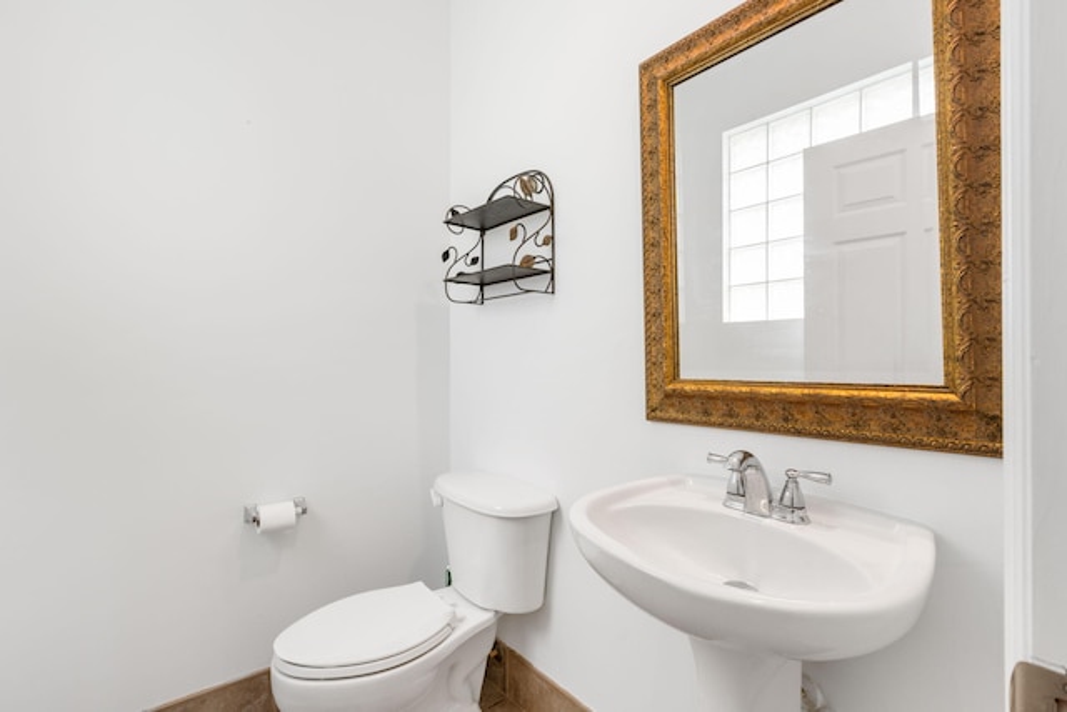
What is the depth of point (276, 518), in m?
1.49
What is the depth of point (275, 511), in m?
1.51
